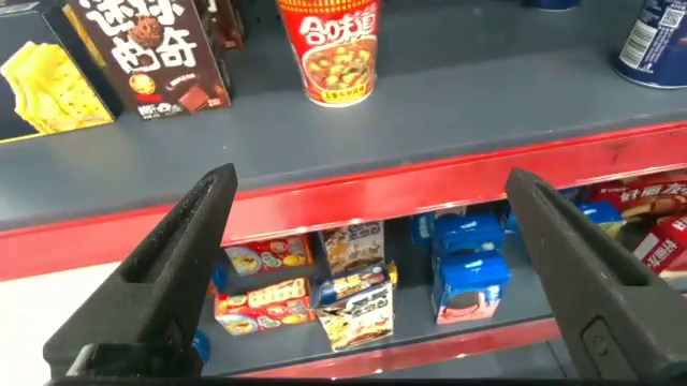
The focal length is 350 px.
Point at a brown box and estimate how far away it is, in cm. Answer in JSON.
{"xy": [146, 33], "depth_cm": 27.8}
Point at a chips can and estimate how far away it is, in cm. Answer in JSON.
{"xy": [333, 26], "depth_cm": 26.6}
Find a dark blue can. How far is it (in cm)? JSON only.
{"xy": [649, 63], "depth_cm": 30.5}
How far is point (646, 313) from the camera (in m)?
0.069
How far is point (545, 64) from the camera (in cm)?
35.7
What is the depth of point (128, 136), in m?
0.323
